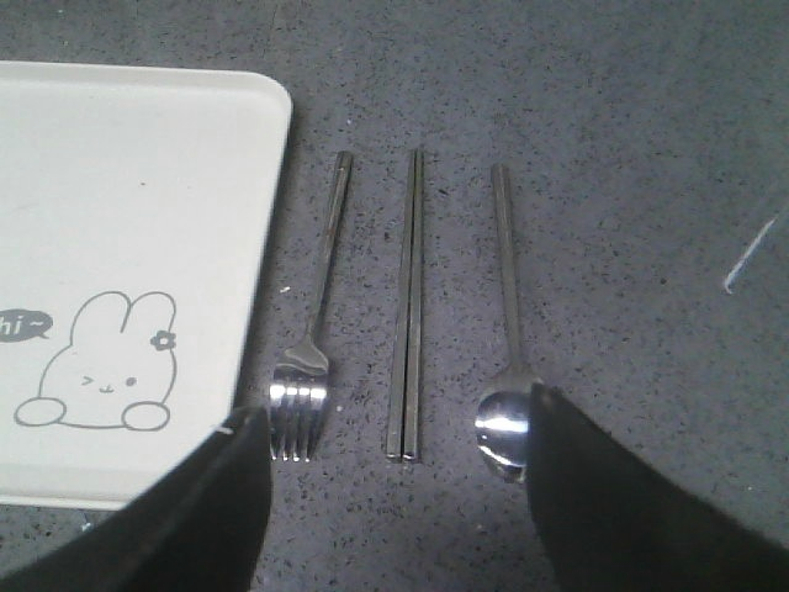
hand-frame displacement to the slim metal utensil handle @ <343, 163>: Left: 0.03 metres; up: 0.01 metres; forward: 0.26 metres
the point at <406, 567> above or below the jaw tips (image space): Below
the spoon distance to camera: 0.27 metres
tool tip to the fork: 0.17 metres
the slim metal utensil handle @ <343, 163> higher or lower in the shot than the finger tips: Higher
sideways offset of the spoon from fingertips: Right: 0.05 metres
